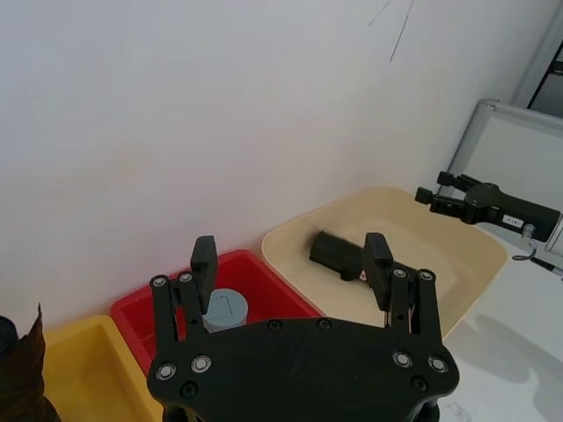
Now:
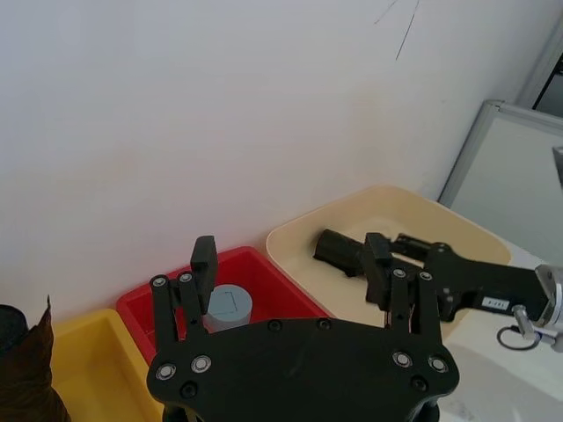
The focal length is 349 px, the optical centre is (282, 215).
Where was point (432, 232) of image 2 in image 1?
[427, 234]
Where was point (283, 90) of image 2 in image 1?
[277, 92]
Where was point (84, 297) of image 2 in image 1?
[78, 303]
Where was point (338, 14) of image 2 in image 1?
[331, 16]
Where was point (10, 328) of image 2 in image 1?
[1, 338]
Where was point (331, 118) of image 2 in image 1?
[325, 120]
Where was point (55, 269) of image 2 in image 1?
[48, 276]
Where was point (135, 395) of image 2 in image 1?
[130, 401]
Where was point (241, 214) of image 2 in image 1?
[236, 217]
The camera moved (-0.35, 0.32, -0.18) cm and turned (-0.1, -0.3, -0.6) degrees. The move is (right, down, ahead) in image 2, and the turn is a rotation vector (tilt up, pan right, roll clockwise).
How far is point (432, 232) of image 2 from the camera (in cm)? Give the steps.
In image 1: (427, 234)
Lens distortion: small
Without the rotation = (427, 234) rotated by (0.1, 0.3, 0.6) degrees = (429, 235)
Shift in x = 429 − 432 = -3 px, too small to triangulate
Depth ≈ 63.8 cm
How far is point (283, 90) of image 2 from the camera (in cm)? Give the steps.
In image 1: (277, 92)
Lens distortion: small
Without the rotation = (277, 92) rotated by (0.1, 0.3, 0.6) degrees = (280, 91)
Shift in x = 280 − 283 = -3 px, too small to triangulate
Depth ≈ 38.7 cm
